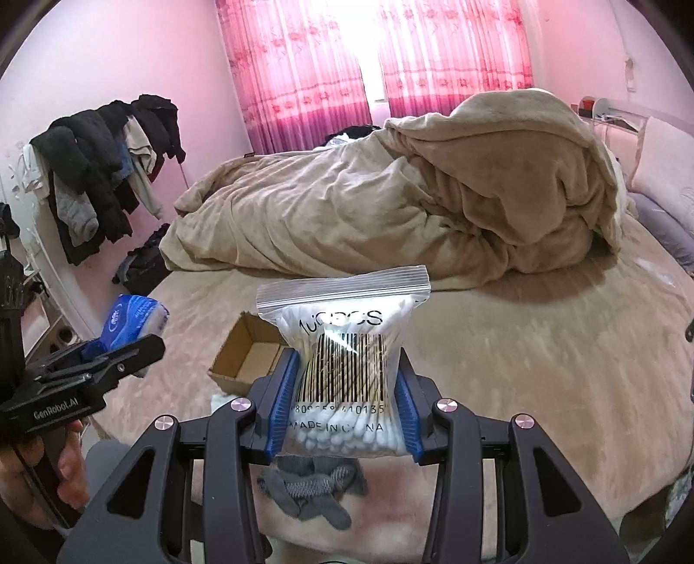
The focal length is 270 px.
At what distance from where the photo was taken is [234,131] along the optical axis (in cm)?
238.1

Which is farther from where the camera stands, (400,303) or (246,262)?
(246,262)

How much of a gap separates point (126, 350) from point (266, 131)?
3026 millimetres

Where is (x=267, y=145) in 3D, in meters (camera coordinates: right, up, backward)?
(-0.842, 1.550, -2.606)

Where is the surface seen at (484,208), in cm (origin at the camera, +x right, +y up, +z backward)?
(25.0, 13.4, -41.1)

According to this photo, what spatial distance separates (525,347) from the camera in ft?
1.103

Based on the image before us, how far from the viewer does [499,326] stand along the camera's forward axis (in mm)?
384

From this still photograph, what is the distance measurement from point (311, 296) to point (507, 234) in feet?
1.426

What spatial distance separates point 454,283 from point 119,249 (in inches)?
77.13

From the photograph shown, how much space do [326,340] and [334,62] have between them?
284.7cm

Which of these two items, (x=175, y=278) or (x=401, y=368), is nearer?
(x=401, y=368)

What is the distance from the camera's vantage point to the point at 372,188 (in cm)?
46.9

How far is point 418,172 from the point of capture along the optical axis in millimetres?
458

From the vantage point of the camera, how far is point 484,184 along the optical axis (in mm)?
350

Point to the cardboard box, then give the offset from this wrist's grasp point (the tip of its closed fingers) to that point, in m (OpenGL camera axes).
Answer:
(247, 354), offset (-0.160, -0.080, -0.287)

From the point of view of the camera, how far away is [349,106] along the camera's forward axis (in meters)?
2.231

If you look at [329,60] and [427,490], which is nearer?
[427,490]

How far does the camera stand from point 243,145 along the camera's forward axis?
8.441ft
